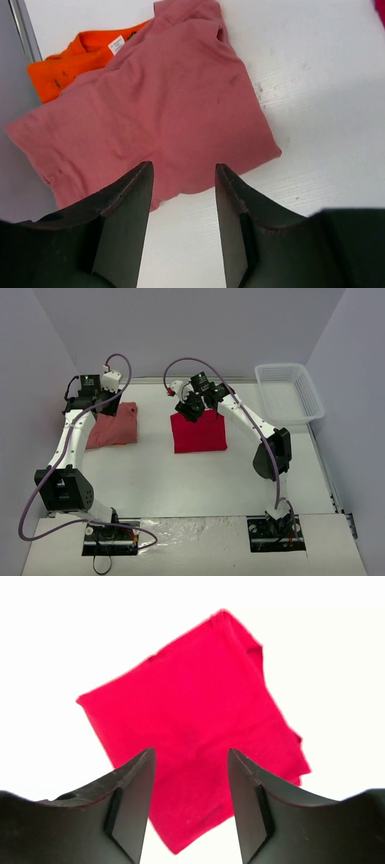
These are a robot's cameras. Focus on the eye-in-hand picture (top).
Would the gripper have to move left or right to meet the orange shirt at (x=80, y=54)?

left

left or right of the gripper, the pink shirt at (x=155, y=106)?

left

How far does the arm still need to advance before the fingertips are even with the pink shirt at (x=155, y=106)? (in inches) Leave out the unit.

6.0

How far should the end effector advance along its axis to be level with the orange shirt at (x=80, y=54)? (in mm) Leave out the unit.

229

